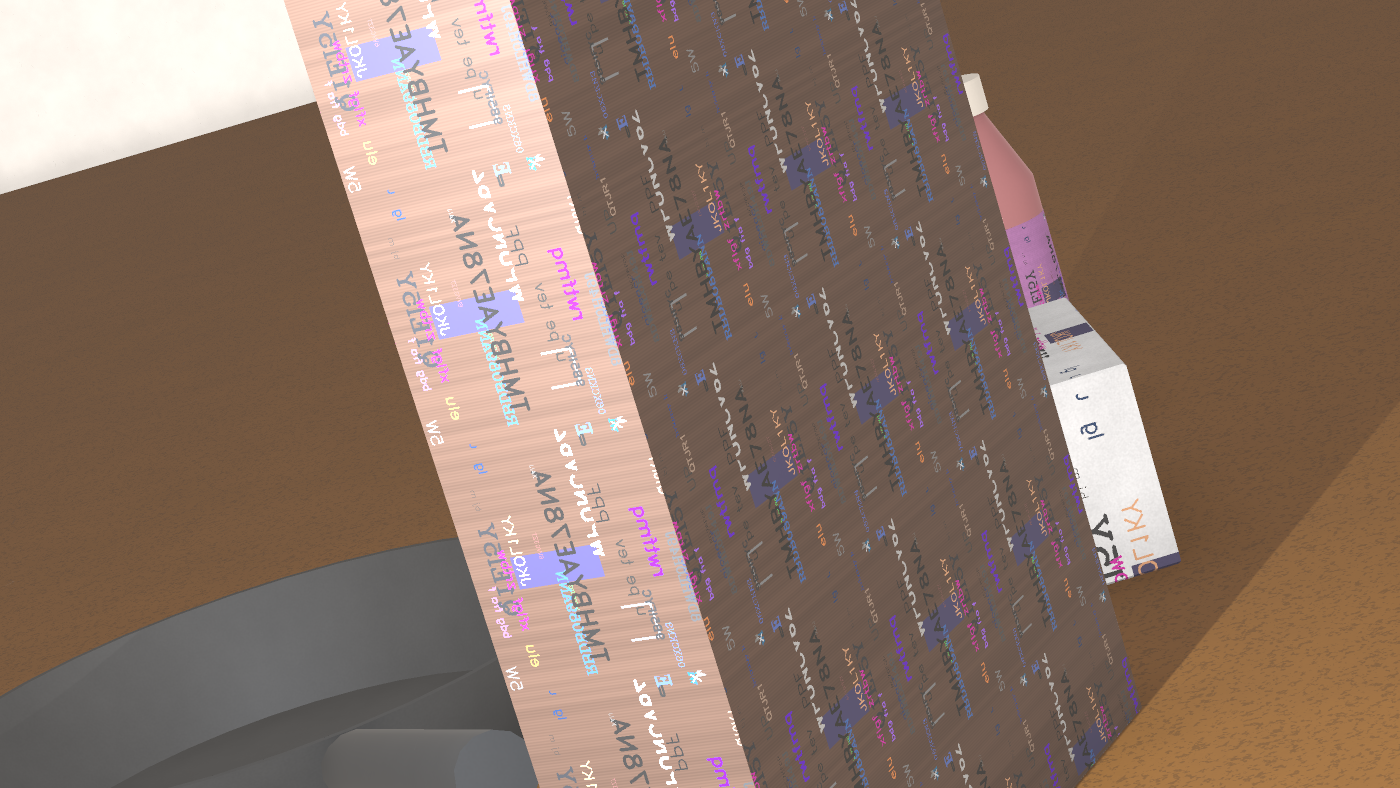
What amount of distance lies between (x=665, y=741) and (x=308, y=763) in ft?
0.85

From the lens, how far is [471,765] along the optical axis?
0.83 metres

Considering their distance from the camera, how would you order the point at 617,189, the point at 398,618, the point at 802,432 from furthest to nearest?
1. the point at 398,618
2. the point at 802,432
3. the point at 617,189

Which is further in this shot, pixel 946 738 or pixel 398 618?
pixel 398 618

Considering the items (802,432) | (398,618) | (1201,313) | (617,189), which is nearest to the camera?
(617,189)

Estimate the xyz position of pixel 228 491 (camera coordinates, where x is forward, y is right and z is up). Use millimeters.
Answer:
(1658, -233, -48)

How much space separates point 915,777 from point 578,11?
209 millimetres

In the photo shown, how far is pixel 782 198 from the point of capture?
2.629 feet

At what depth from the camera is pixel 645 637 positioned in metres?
0.75

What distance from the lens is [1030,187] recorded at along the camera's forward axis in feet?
4.12

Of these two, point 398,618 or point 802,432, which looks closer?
point 802,432

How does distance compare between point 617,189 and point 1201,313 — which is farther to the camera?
point 1201,313

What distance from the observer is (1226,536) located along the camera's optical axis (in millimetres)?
1072

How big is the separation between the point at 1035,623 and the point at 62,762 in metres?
0.42

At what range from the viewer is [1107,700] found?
0.92 metres

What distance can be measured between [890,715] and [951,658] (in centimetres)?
3.8

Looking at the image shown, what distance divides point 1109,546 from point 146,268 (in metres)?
1.74

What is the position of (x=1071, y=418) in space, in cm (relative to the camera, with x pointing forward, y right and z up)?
(104.8, 11.6, -0.8)

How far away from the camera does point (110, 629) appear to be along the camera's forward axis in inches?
56.39

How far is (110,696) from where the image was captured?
46.65 inches

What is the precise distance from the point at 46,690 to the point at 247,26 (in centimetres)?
267.8

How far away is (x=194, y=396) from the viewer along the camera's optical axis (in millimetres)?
1983

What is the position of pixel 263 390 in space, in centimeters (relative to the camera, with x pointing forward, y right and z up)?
(192.8, -25.1, 0.2)
